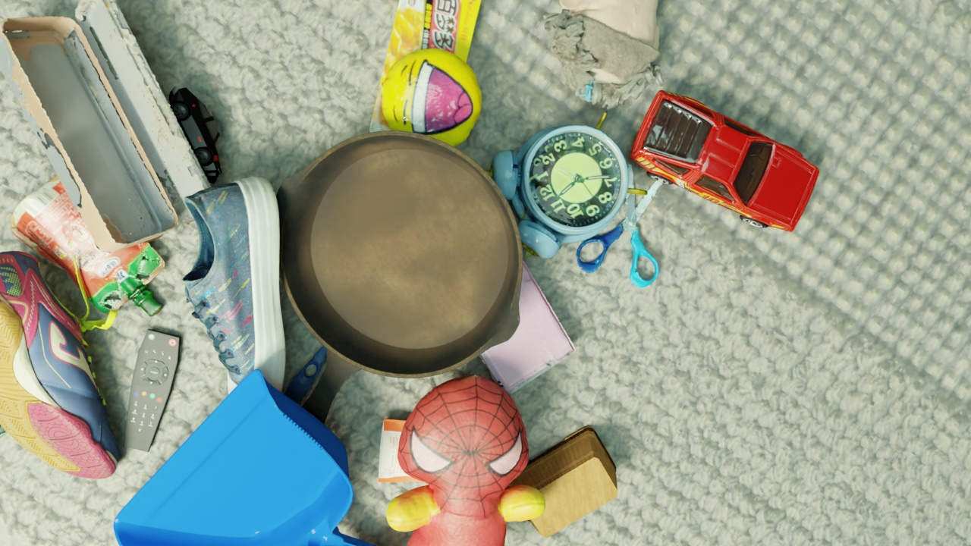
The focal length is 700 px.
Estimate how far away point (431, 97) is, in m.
0.623
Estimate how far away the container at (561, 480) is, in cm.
72.1
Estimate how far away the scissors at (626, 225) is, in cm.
71.2
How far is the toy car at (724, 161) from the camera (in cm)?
68.9
